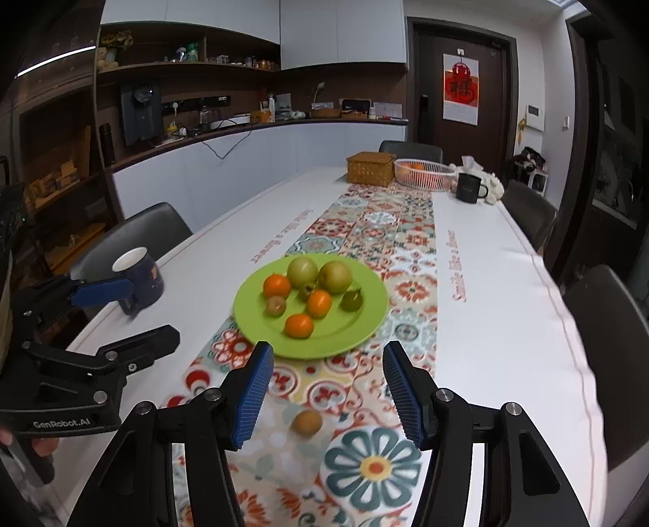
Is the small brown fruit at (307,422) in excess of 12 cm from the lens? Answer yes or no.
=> yes
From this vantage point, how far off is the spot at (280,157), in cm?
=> Depth: 167.2 cm.
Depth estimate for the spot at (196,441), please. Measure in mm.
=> Close to 54 mm.
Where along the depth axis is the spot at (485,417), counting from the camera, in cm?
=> I'd say 6.6 cm.
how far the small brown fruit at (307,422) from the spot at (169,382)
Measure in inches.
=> Just about 7.3 in.
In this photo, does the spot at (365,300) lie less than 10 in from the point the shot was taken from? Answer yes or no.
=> no
